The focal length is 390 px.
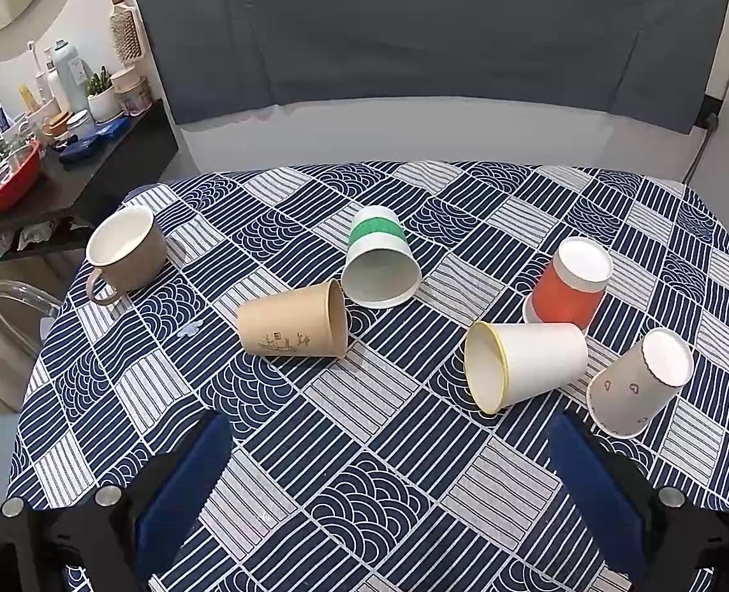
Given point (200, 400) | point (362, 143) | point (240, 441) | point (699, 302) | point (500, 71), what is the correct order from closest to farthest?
point (240, 441), point (200, 400), point (699, 302), point (500, 71), point (362, 143)

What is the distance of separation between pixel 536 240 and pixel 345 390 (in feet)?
0.918

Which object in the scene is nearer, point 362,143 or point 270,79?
point 270,79

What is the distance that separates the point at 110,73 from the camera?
1.910ft

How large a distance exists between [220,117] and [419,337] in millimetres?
636

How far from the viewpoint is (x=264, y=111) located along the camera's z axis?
69.6 cm

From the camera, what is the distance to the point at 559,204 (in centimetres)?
46.6

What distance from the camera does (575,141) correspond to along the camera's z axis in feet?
2.299

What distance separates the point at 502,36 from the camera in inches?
21.36

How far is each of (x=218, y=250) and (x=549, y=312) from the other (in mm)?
370

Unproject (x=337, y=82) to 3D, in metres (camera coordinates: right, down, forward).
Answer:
(-0.054, -0.391, 0.645)

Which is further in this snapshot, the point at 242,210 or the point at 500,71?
the point at 500,71

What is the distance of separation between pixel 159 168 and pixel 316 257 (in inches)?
19.91

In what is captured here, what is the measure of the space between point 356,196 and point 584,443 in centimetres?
44.4

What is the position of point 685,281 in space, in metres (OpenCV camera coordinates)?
(0.406, -0.022, 0.375)

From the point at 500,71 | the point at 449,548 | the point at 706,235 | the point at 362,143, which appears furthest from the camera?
the point at 362,143

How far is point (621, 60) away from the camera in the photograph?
20.86 inches

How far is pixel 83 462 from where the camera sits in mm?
287

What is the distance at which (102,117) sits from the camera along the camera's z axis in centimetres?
60.5

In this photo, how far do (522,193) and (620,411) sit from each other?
322 millimetres

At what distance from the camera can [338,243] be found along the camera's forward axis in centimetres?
43.9

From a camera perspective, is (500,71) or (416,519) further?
(500,71)

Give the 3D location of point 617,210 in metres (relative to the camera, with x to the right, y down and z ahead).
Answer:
(0.351, -0.123, 0.457)
